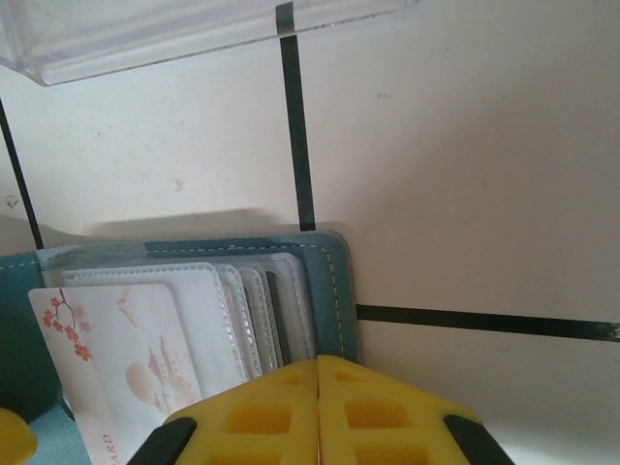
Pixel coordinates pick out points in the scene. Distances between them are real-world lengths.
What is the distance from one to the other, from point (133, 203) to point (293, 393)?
7.1 cm

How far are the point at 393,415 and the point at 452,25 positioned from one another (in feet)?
0.23

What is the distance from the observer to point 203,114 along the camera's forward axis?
0.301 ft

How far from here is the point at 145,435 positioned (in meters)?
0.11

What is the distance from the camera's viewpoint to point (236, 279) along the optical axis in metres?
0.09

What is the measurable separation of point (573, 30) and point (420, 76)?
0.080ft

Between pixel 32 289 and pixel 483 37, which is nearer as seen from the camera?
pixel 483 37

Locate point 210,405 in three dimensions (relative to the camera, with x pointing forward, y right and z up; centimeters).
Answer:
(6.8, -1.8, -3.0)

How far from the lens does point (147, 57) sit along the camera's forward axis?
9.3 centimetres

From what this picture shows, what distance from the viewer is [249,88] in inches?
3.37

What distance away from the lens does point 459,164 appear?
7.4 centimetres

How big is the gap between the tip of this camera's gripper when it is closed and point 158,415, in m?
0.05

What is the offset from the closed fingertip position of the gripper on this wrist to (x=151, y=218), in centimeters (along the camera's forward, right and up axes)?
(1.4, -4.6, 4.0)

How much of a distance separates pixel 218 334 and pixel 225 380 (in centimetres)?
1.3

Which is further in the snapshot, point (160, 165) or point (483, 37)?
point (160, 165)

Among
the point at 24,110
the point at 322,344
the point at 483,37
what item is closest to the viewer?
the point at 483,37

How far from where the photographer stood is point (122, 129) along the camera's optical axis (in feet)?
0.34

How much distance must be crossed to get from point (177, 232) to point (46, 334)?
0.05 meters

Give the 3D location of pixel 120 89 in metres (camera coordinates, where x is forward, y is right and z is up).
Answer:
(0.099, -0.049, 0.038)

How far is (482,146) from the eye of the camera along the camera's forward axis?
0.235 feet

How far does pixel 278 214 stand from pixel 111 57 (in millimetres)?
59

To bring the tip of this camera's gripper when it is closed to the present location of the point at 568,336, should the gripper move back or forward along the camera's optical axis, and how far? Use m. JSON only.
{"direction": "back", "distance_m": 0.018}

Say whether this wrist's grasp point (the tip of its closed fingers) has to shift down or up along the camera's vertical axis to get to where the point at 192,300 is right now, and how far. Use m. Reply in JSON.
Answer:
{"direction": "up", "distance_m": 0.019}

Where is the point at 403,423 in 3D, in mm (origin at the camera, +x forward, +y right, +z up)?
(67, 17, -33)

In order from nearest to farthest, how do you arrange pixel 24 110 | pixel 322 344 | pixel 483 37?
pixel 483 37, pixel 322 344, pixel 24 110

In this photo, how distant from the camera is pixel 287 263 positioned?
0.09m

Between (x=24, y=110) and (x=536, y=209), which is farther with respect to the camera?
(x=24, y=110)
